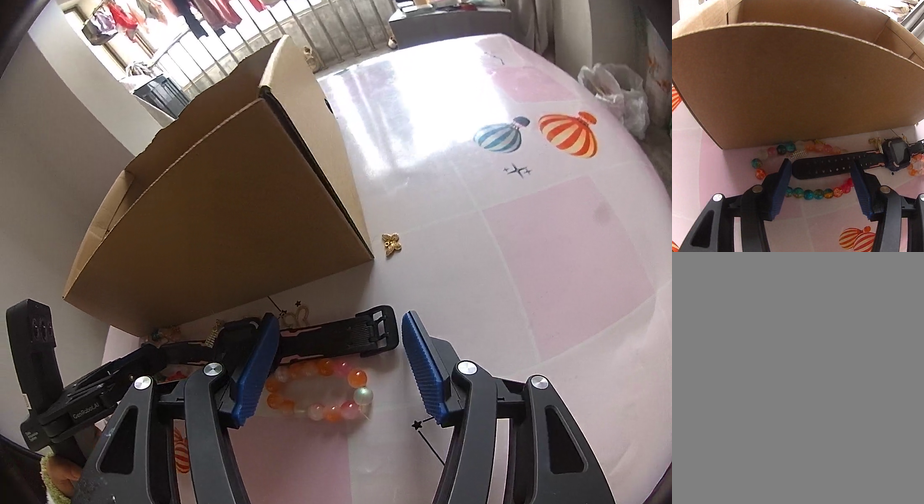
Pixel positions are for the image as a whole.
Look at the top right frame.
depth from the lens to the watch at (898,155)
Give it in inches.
5.2 inches

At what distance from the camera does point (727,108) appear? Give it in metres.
0.068 metres

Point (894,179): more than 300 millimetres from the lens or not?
No

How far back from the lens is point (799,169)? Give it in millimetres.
119 millimetres

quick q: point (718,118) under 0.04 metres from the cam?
No

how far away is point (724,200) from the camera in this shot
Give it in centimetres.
6.7 centimetres

